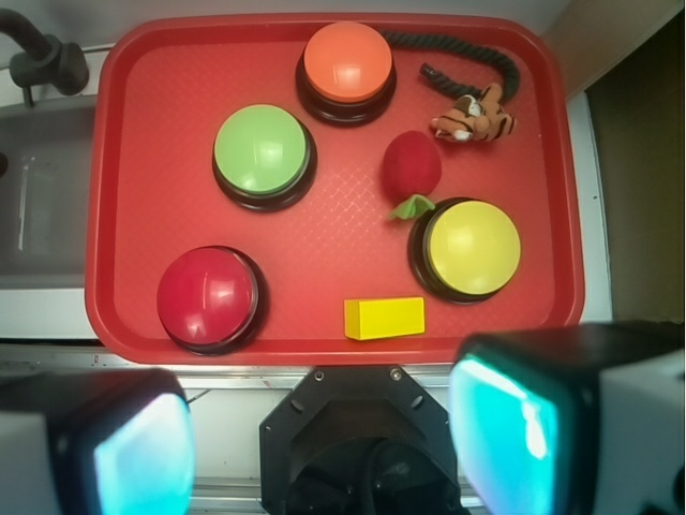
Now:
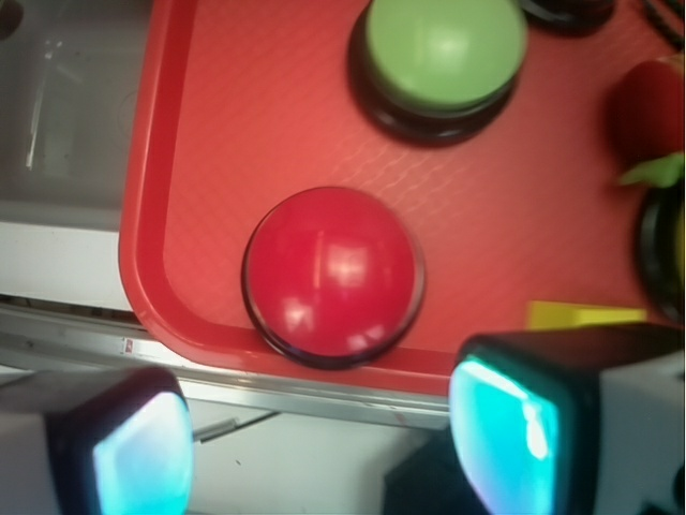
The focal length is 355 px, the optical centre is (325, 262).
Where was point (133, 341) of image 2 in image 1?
[98, 355]
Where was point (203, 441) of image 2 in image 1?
hidden
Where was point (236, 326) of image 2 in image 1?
[161, 338]
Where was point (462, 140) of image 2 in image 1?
[290, 206]
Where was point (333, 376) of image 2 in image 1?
[222, 359]
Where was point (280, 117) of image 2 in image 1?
[178, 206]
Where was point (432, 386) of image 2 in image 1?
[283, 360]
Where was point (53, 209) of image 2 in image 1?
[40, 278]
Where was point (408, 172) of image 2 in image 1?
[259, 230]
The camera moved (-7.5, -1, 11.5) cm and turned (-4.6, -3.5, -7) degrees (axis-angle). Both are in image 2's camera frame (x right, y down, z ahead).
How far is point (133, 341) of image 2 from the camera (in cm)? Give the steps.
Match in image 1: (98, 355)
Lens distortion: too large to triangulate
Depth by eye ≈ 17.2 cm
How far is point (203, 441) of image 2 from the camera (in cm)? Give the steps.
Match in image 1: hidden, so can't triangulate
Depth by eye ≈ 18.8 cm
